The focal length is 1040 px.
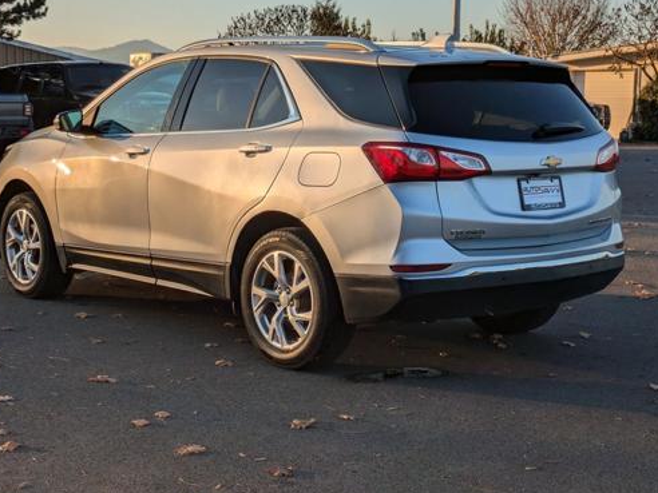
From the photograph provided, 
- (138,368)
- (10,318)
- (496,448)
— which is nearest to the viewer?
(496,448)

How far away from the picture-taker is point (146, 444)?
449cm

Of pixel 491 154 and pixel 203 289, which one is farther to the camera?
pixel 203 289

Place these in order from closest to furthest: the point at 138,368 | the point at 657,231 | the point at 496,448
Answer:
the point at 496,448 → the point at 138,368 → the point at 657,231

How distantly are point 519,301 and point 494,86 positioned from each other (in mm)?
1154

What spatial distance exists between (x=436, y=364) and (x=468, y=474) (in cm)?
176

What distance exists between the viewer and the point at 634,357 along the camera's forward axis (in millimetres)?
6157

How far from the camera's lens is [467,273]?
5.15 meters

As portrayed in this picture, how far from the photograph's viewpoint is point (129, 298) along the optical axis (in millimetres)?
7674

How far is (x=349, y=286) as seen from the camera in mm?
5251

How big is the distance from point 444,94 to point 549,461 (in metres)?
1.97

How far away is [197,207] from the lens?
612cm

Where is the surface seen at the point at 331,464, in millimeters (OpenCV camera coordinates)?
(8, 896, 4294)

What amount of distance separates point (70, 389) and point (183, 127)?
6.17ft

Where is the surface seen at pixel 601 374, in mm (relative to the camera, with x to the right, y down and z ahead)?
(1506, 710, 5781)

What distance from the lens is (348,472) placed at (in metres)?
4.21

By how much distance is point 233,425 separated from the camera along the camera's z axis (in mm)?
4750

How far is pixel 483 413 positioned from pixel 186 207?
7.33 feet

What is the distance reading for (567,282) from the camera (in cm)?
563

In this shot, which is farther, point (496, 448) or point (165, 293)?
point (165, 293)

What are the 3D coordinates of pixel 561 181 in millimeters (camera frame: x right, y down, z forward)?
(1237, -349, 5546)

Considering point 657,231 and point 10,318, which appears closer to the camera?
point 10,318

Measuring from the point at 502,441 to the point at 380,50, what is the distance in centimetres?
219
